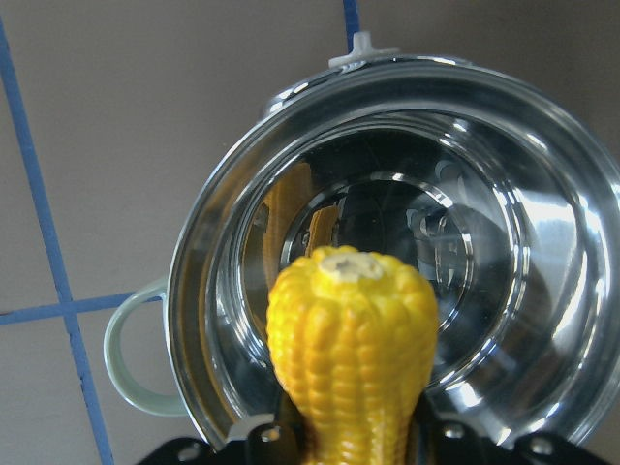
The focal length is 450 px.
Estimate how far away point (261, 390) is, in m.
0.261
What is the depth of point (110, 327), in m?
0.223
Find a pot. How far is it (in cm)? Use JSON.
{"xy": [433, 162], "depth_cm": 30.0}
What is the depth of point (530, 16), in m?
0.322
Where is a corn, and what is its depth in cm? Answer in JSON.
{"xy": [352, 314], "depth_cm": 11.7}
